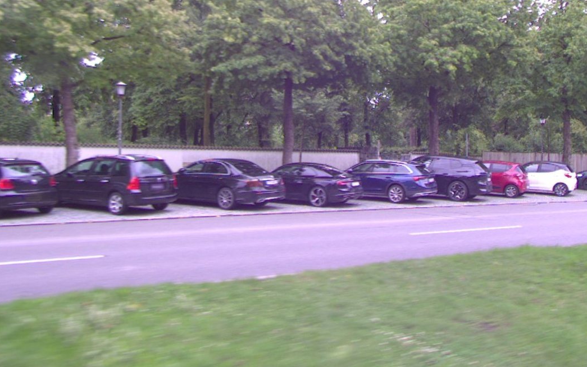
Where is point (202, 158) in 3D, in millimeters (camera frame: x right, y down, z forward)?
(-5114, -1413, 32172)

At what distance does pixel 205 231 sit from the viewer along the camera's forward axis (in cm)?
1161

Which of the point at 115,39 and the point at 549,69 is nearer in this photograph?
the point at 115,39

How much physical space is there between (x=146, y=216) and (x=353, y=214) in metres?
5.48

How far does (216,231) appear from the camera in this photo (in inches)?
458

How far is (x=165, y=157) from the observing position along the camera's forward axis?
103 feet

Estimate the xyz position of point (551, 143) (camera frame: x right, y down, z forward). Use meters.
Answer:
(22.41, -3.27, 46.16)

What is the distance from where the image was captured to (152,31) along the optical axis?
1898 centimetres

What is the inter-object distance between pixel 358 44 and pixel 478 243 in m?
12.2

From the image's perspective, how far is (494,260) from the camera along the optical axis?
22.0ft

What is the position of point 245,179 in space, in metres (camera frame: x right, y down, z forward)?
(-1.38, -0.12, 16.59)

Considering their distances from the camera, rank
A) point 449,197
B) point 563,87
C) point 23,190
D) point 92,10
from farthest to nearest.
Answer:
point 563,87 → point 449,197 → point 92,10 → point 23,190

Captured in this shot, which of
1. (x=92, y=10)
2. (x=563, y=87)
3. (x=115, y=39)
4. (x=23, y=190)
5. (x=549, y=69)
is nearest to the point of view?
(x=23, y=190)

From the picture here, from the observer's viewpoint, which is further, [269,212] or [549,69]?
[549,69]

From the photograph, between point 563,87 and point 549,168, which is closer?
point 549,168

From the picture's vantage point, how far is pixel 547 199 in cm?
2052

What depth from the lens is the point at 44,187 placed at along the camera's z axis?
15.1 meters

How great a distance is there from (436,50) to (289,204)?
8.79m

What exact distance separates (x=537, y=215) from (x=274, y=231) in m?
7.40

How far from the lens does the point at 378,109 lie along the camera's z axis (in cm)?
6094

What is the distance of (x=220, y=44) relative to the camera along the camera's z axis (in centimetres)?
1968

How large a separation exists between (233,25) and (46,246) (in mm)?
11320

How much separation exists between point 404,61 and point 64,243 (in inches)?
681
